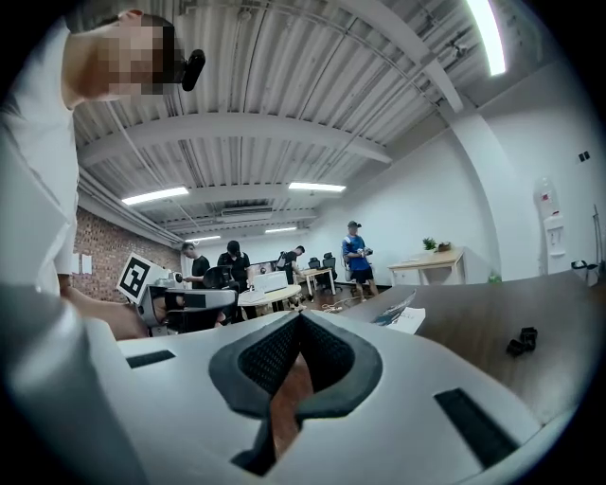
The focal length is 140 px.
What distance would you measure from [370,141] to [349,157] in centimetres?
59.3

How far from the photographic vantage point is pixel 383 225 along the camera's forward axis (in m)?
2.99

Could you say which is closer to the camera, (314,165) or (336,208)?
(314,165)

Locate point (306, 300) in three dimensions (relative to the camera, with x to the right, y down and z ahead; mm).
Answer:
(136, 1670, 3669)

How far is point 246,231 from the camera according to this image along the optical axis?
5152mm

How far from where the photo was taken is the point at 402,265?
175.1 centimetres

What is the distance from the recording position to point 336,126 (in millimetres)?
1895

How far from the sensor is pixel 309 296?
3.74 metres

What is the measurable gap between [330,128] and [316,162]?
89.4 centimetres

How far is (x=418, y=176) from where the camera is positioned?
6.812ft

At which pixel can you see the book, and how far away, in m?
[409,321], 0.435 m

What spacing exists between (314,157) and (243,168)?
1403 mm

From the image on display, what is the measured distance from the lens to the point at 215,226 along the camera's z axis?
15.290 feet

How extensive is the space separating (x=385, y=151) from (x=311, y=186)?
5.698 ft

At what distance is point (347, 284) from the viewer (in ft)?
14.19

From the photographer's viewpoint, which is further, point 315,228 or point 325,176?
point 315,228

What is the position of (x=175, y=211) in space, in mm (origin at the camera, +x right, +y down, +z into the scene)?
(-3503, -761, 3185)
